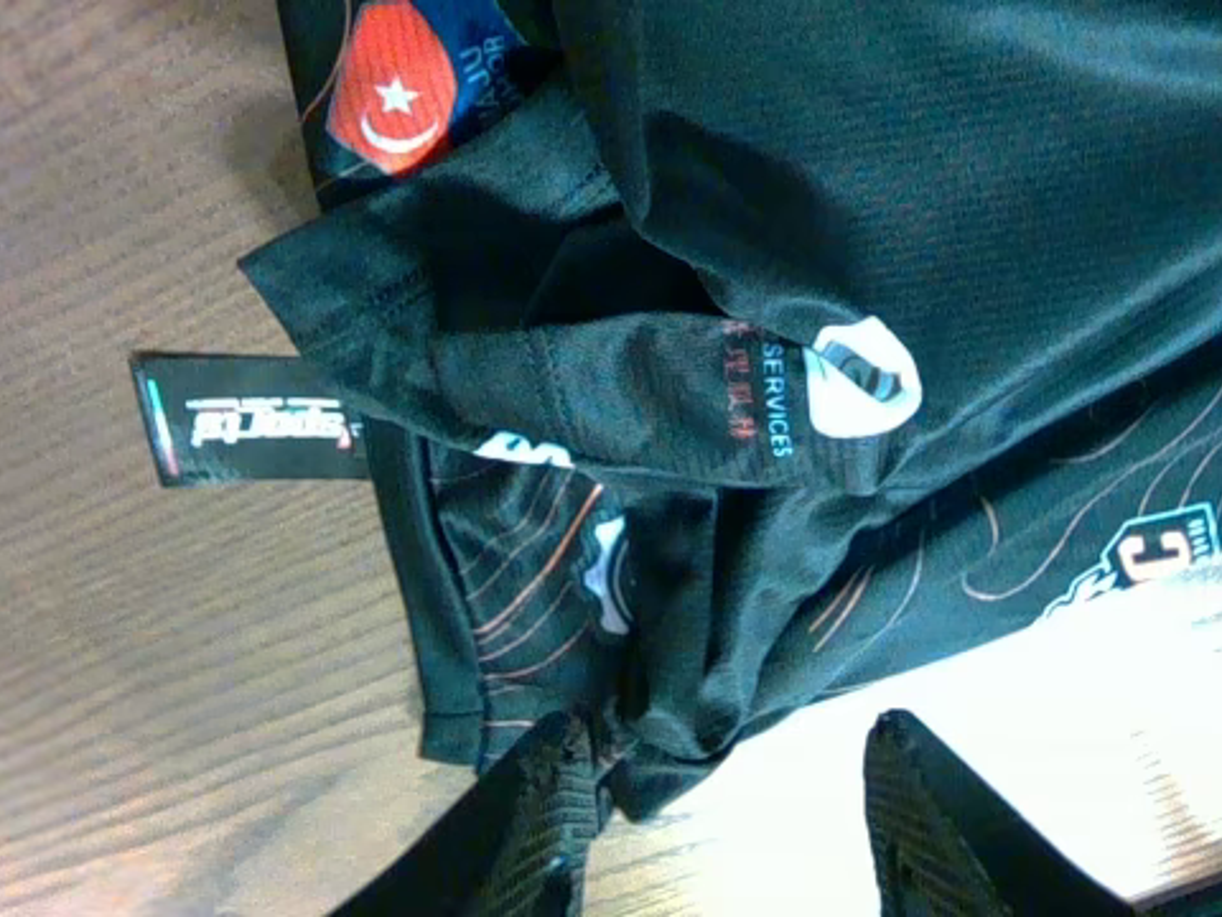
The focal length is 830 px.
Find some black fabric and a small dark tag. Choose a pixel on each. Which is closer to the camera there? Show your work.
Black fabric: pixel (1167, 207), depth ≈ 15.7 cm
Small dark tag: pixel (250, 421), depth ≈ 18.4 cm
Depths: 15.7 < 18.4
Closer: black fabric
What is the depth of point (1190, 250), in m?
0.158
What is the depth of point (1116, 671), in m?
0.249
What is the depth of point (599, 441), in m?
0.151
